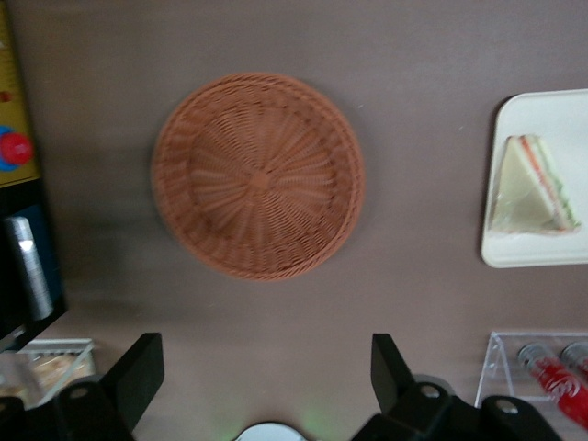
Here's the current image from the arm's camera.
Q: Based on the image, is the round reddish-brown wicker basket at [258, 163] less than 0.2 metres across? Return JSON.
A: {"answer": false}
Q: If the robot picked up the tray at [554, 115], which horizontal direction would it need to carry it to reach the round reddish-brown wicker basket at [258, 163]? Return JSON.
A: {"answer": "left"}
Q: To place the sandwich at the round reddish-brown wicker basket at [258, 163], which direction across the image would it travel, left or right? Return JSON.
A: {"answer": "left"}
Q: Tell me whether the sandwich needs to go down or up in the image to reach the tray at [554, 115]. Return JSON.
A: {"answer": "up"}
